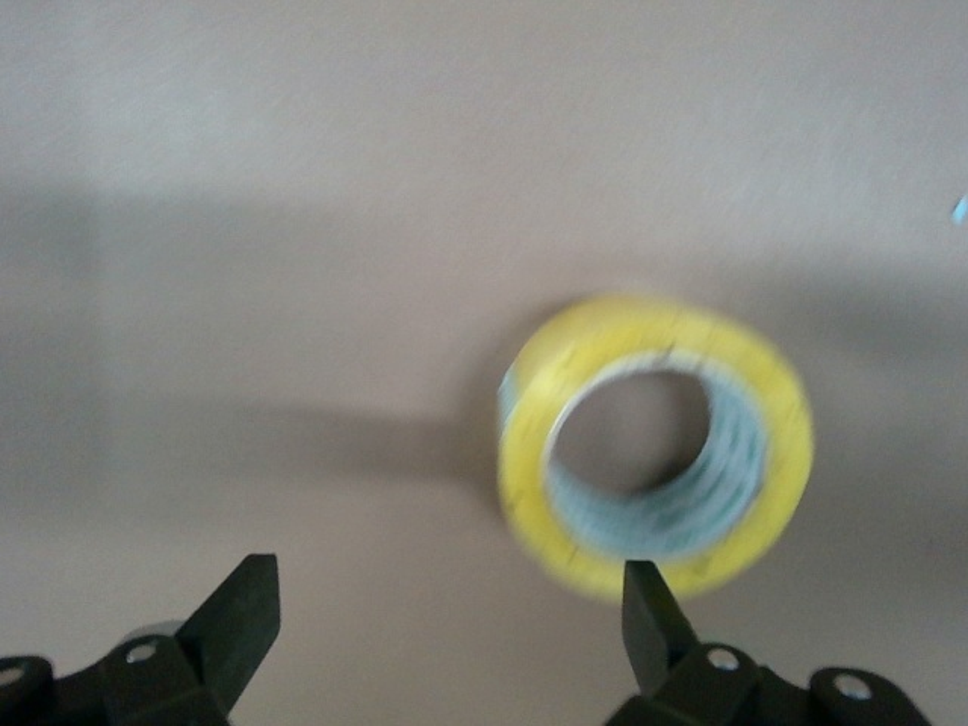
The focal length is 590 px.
What direction, left or right, puts the gripper in line with the tape near (655,445)?
I'd say right.
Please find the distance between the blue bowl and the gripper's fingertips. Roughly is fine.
I can't tell, because I don't see any blue bowl.
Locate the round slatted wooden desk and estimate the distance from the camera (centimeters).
I can't tell, because I don't see any round slatted wooden desk.
